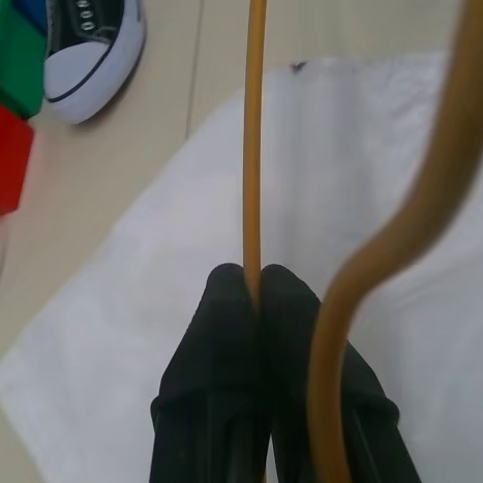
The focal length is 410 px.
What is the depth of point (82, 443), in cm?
25.1
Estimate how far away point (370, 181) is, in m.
0.21
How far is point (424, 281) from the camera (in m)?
0.19
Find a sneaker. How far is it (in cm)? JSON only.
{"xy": [96, 35], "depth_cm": 35.3}
